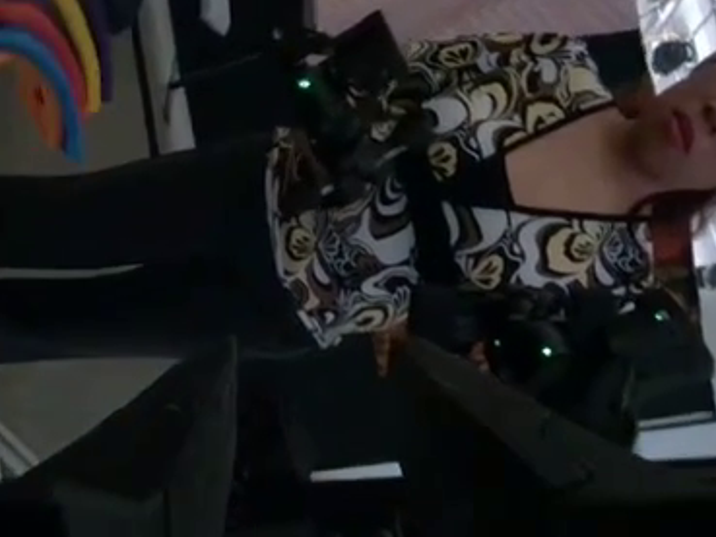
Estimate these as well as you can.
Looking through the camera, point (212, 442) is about 7.9 cm away.
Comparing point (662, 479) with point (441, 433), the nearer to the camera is point (662, 479).
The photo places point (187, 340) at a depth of 76.5 cm.
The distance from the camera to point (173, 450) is 6.2 cm.
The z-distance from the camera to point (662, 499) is 5.0 cm.
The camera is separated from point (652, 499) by 5.2 cm.
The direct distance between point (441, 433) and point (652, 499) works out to 3.6 cm.
